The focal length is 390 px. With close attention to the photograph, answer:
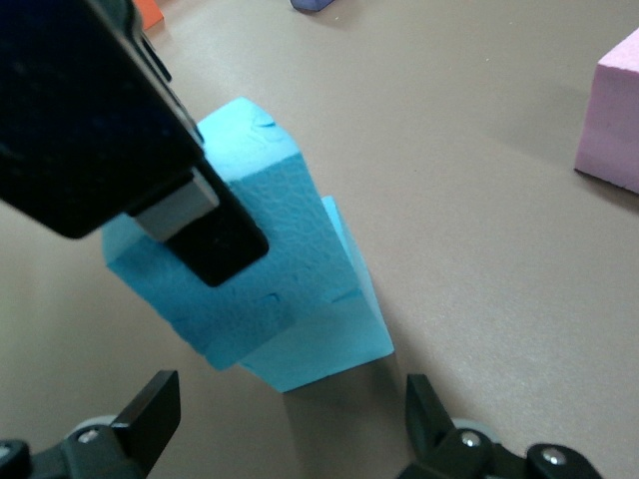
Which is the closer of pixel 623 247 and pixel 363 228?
pixel 623 247

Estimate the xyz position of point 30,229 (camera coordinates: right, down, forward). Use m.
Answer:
(-0.301, -0.012, 0.395)

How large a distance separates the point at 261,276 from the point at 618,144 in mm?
185

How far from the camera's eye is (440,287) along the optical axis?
203 millimetres

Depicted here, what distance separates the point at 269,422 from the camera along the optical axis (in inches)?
7.58

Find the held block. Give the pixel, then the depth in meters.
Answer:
(275, 274), 0.128 meters

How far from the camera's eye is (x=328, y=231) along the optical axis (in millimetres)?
122

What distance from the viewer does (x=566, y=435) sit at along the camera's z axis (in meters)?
0.15

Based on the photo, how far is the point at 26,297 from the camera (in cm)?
32.7

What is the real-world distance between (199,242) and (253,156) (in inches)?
1.09

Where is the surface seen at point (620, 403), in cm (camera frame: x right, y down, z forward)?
(11.6, 6.3, 14.9)

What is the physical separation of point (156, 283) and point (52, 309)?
0.840 ft

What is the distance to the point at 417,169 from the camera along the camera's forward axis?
0.26 meters

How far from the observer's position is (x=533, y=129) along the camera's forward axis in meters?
0.24

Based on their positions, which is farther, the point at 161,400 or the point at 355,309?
the point at 355,309

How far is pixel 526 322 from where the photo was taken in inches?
7.01

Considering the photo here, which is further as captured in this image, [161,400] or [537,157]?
[537,157]

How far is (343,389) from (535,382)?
85mm
